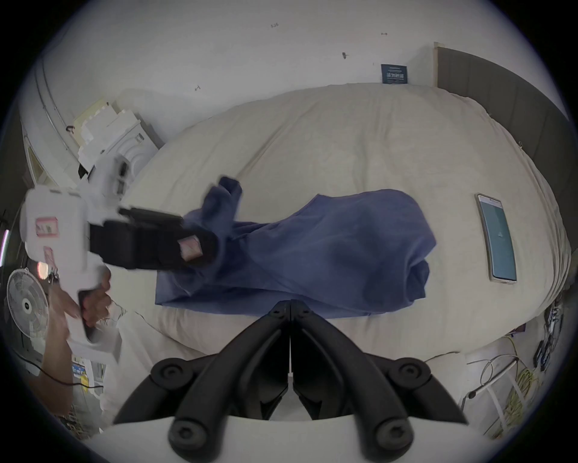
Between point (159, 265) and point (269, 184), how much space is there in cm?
24.2

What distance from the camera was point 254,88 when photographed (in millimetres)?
831

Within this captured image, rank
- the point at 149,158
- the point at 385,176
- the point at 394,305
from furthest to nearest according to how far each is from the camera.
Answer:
the point at 149,158 → the point at 385,176 → the point at 394,305

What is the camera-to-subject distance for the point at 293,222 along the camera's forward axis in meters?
0.239

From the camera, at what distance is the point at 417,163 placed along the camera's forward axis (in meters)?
0.248

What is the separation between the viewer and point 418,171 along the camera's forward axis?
0.787 feet

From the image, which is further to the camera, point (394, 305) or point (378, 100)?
point (378, 100)

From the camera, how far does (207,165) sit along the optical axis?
1.457 feet

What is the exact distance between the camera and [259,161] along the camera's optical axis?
36.7 cm

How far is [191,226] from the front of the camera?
141mm

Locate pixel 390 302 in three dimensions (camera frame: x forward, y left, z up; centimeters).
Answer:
(12.2, -8.7, -6.1)

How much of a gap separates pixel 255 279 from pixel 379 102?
643 millimetres

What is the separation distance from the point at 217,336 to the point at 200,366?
0.191 metres

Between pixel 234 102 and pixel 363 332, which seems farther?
pixel 234 102

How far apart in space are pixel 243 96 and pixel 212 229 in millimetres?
1166

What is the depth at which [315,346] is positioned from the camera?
2.45 inches

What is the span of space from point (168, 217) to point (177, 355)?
26.2cm

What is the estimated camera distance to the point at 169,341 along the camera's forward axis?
222 mm

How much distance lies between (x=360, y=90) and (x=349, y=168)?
2.013 ft

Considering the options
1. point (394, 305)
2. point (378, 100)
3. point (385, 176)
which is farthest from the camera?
point (378, 100)

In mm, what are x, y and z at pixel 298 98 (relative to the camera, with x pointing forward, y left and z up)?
(626, -44, 609)

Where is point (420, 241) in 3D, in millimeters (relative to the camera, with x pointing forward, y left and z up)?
(122, -116, -9)
